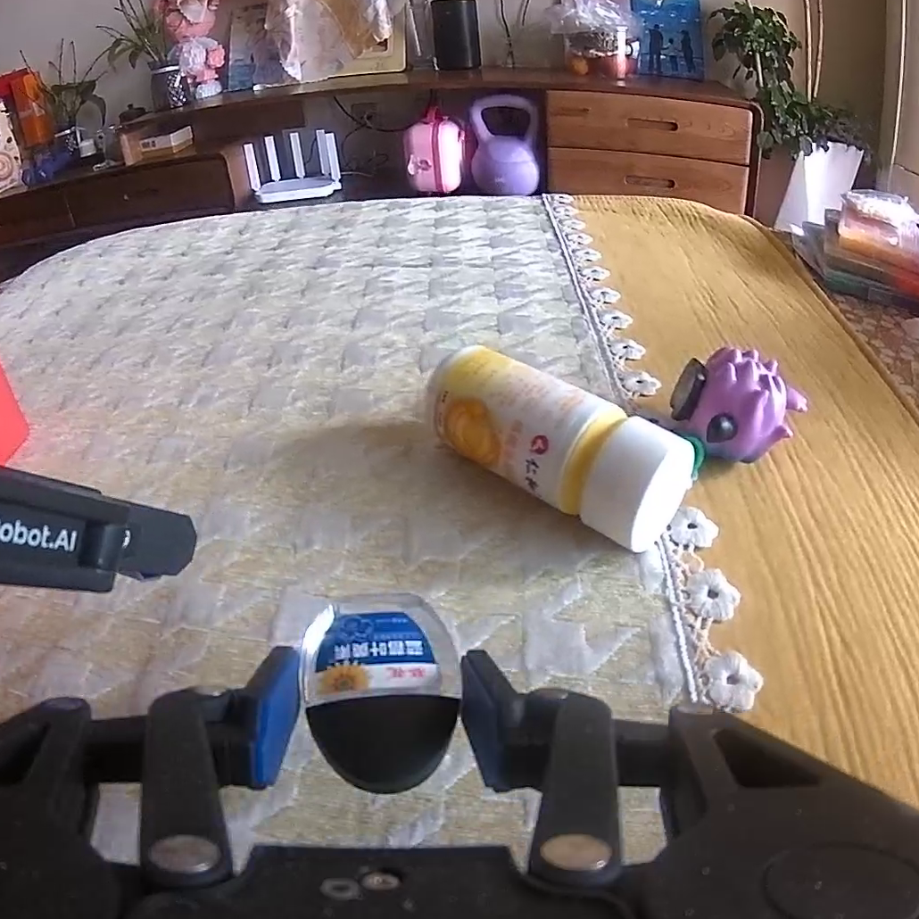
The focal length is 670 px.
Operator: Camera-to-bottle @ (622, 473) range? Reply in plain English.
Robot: Estimated at 21 centimeters.
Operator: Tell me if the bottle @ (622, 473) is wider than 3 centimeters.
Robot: Yes
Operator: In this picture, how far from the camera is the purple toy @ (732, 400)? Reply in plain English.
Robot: 24 centimeters or so.
